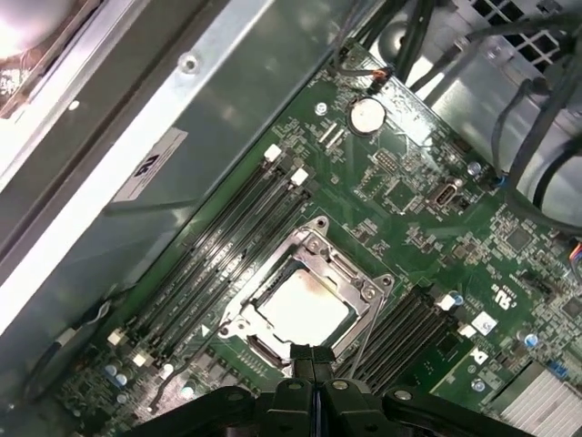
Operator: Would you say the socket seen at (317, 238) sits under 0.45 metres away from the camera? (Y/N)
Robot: Y
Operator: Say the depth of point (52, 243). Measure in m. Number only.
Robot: 0.08
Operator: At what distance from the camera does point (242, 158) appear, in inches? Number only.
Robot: 9
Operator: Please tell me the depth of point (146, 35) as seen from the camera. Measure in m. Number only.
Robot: 0.07
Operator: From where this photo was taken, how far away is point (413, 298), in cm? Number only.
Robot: 23
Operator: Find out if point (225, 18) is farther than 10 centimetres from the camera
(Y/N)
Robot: N
